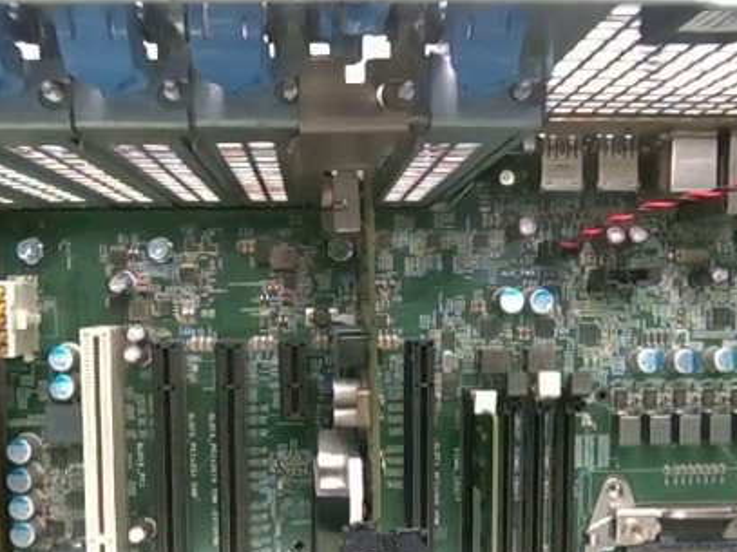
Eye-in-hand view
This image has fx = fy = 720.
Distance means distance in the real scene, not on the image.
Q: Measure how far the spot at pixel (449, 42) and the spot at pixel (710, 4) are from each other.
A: 1.6 inches.
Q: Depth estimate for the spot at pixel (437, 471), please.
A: 9.3 inches.
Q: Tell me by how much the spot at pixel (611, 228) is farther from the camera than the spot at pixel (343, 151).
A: 3.5 inches.
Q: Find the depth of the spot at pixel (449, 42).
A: 4.8 inches.
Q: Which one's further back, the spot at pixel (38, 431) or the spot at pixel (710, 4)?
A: The spot at pixel (38, 431).
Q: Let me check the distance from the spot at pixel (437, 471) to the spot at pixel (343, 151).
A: 5.2 inches.
